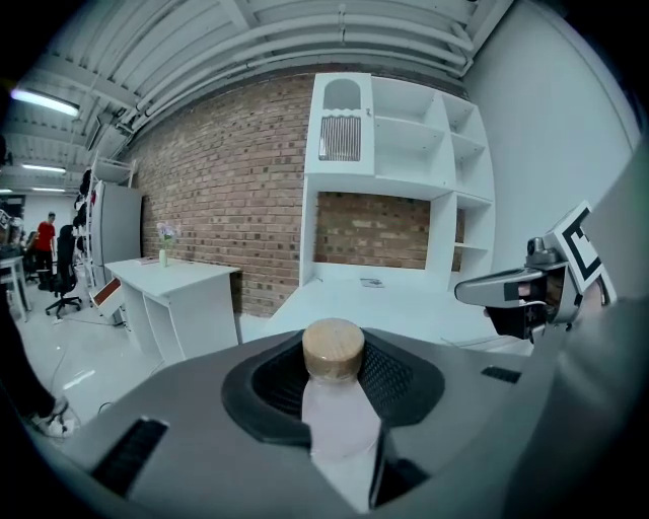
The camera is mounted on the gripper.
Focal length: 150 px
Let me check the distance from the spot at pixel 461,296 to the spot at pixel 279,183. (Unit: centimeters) They're about 107.6 centimeters apart.
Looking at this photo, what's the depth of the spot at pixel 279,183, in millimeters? I'd estimate 945 millimeters.
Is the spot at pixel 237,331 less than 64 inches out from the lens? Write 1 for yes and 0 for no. 1
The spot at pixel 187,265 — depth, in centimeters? Around 95.2 centimeters.
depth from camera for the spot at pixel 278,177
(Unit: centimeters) Looks like 94.0 centimeters.
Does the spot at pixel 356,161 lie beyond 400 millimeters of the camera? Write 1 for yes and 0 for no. 1
